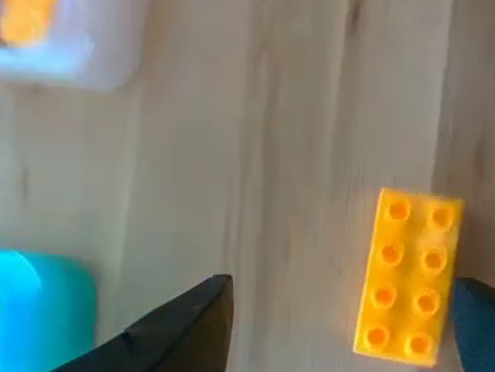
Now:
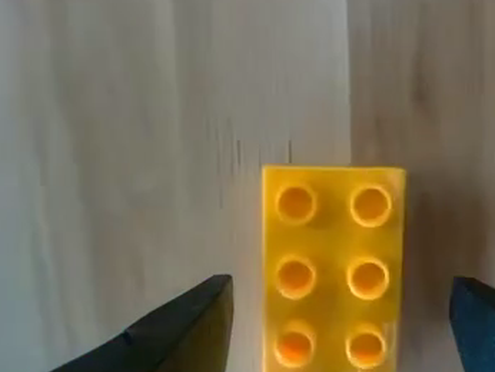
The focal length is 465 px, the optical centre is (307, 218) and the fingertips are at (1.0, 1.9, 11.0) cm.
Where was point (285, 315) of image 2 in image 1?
[384, 272]
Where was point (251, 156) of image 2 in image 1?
[370, 183]
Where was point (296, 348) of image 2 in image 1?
[384, 297]
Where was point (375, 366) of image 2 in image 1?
[430, 314]
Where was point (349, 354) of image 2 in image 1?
[416, 305]
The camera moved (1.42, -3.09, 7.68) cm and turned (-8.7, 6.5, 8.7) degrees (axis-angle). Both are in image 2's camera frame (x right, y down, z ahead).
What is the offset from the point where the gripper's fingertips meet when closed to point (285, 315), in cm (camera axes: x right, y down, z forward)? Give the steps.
In image 1: (384, 272)
Lens distortion: small
Corrected for the turn = (384, 272) rotated by (8.7, -6.5, -8.7) degrees = (332, 193)
Parallax in y = 193 − 315 = -122 px
Pixels from centre = 193 − 218 = -25 px
Depth = (focal length × move down − pixels from centre × move ahead) ÷ parallax = (465 × (-3.09) − (-25) × 7.68) ÷ (-122) = (-1436.85 − (-192)) ÷ (-122) = -1244.85 ÷ (-122) = 10.2 cm
Right of the camera = (x − centre x) × depth ÷ focal length = (285 − 307) × 10.2 ÷ 465 = -0.5 cm
Down from the camera = (y − centre y) × depth ÷ focal length = (315 − 218) × 10.2 ÷ 465 = 2.1 cm
From the fingertips = (right, down, depth) − fingertips = (-0.5, 2.1, 10.2) − (1.0, 1.9, 11.0) = (-1.5, 0.2, -0.8) cm
Is that point where the fingertips would close? yes
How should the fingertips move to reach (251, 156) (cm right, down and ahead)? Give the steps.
In image 1: (370, 183)
Lens distortion: small
Corrected for the turn = (370, 183) rotated by (8.7, -6.5, -8.7) degrees = (306, 106)
Parallax in x = 306 − 251 = 55 px
Pixels from centre = 306 − 307 = -1 px
Depth = (focal length × move right − pixels from centre × move ahead) ÷ parallax = (465 × 1.42 − (-1) × 7.68) ÷ 55 = (660.3 − (-7.68)) ÷ 55 = 667.98 ÷ 55 = 12.1 cm
Right of the camera = (x − centre x) × depth ÷ focal length = (251 − 307) × 12.1 ÷ 465 = -1.5 cm
Down from the camera = (y − centre y) × depth ÷ focal length = (156 − 218) × 12.1 ÷ 465 = -1.6 cm
From the fingertips = (right, down, depth) − fingertips = (-1.5, -1.6, 12.1) − (1.0, 1.9, 11.0) = (-2.5, -3.5, 1.1) cm
Is that point where the fingertips would close? no
